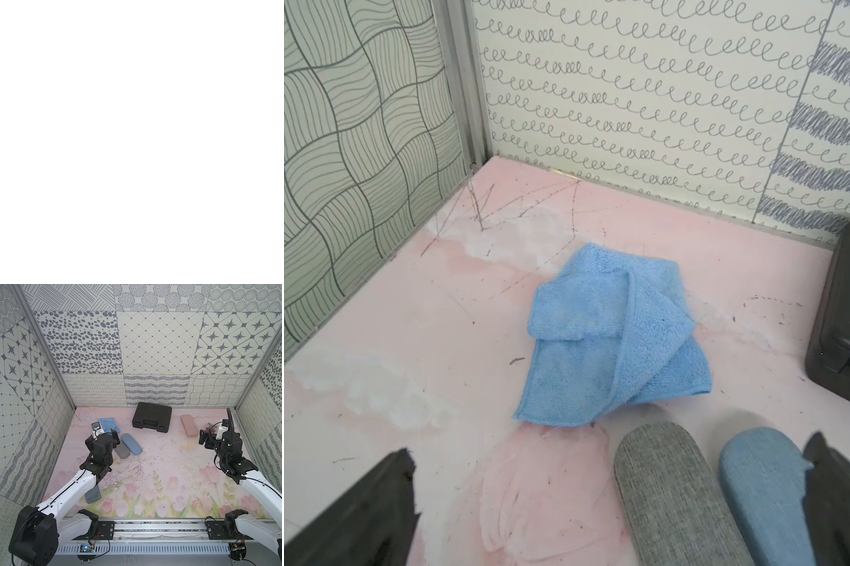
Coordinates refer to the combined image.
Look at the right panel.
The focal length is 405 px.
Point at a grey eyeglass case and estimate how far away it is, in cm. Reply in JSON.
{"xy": [680, 517], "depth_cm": 24.8}
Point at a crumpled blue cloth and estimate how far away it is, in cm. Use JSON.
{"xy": [611, 331], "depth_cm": 34.4}
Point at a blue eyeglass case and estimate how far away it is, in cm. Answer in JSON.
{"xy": [761, 493], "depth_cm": 26.1}
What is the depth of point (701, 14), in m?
0.400
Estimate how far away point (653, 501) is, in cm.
25.5
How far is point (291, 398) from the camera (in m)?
0.326
